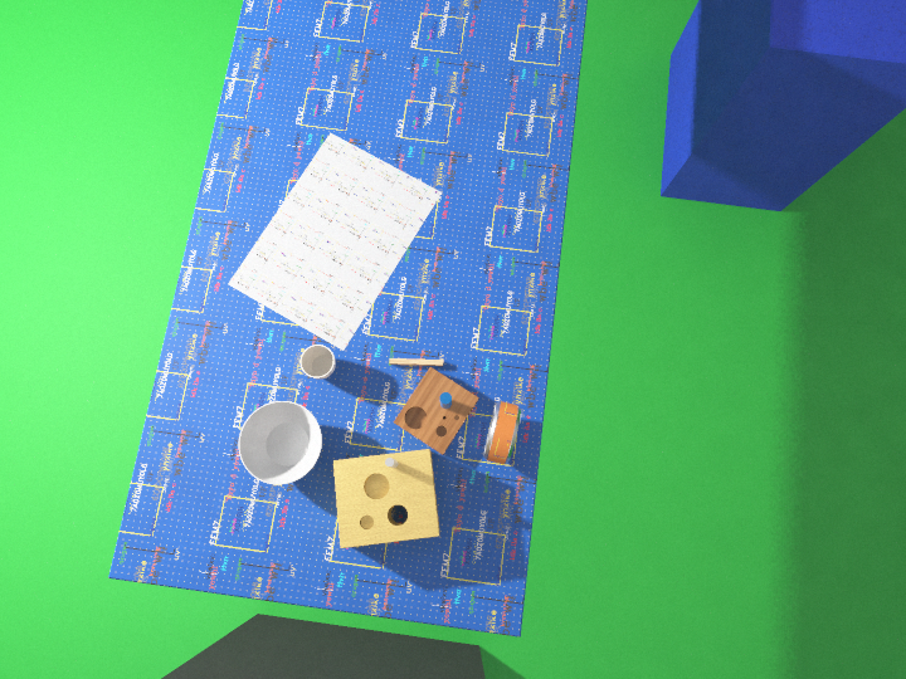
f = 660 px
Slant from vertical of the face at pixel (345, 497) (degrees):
90
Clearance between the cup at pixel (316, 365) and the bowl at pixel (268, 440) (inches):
1.7
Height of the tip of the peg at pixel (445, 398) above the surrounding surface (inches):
2.4
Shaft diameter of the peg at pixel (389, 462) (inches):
0.5
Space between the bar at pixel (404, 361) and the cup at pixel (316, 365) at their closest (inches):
3.1
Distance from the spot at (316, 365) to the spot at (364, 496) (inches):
8.4
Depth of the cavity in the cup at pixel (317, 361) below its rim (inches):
1.6
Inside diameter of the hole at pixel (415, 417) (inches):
1.3
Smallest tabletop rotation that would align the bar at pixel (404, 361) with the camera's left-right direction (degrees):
2
